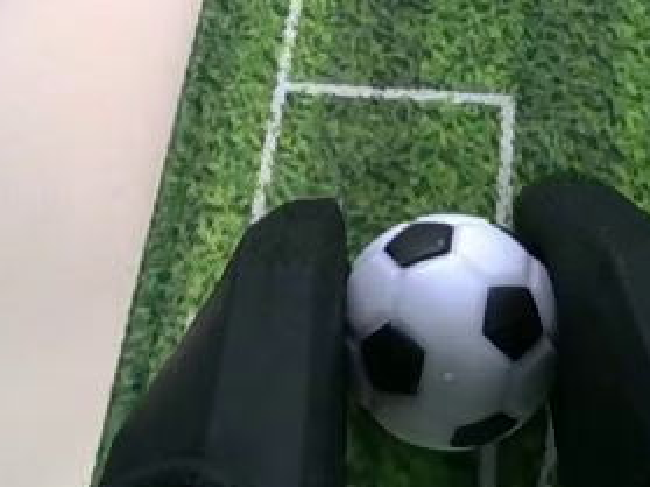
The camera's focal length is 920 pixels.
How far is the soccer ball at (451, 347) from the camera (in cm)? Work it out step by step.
Actual size ≈ 2.1 cm
Edges: (451, 215), (451, 450)
Apparent size = 450 - 215 = 235 px
Depth = focal length × actual size / apparent size = 920 × 2.1 / 235 = 8.2 cm
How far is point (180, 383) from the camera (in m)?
0.07
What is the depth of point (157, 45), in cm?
12.5
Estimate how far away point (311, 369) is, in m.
0.07
